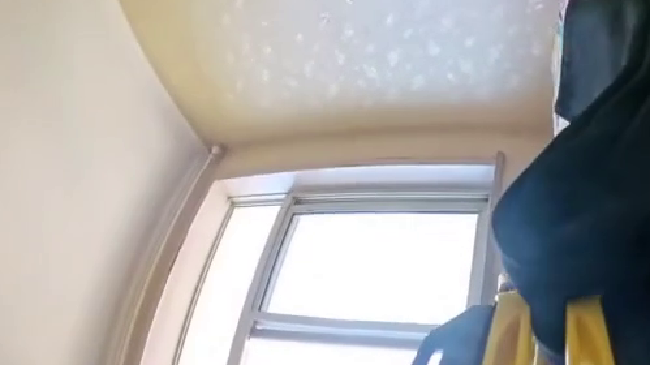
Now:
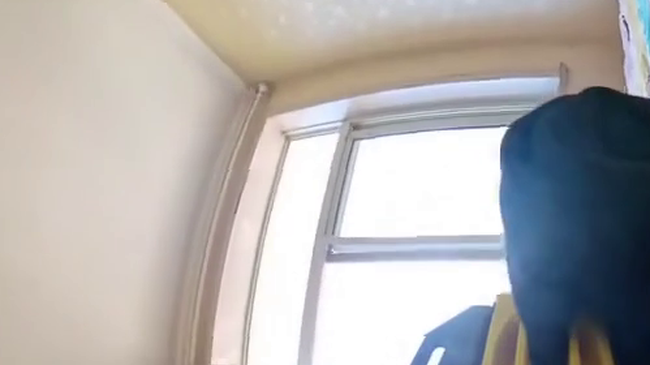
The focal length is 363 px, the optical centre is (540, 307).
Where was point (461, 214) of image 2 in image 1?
[384, 299]
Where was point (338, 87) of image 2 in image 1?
[285, 159]
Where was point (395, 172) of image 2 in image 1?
[330, 250]
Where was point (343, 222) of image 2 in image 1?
[271, 297]
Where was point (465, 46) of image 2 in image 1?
[409, 130]
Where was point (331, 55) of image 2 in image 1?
[282, 125]
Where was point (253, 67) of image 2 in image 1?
[209, 127]
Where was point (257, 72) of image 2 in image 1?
[212, 132]
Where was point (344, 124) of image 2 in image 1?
[286, 197]
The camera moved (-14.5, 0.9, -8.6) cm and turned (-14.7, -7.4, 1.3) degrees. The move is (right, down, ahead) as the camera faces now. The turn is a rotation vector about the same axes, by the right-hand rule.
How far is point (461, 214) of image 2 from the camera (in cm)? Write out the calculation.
In image 1: (384, 299)
Lens distortion: too large to triangulate
Depth by eye ≈ 196.8 cm
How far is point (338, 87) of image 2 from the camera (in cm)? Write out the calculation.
In image 1: (285, 159)
Lens distortion: too large to triangulate
Depth by eye ≈ 192.7 cm
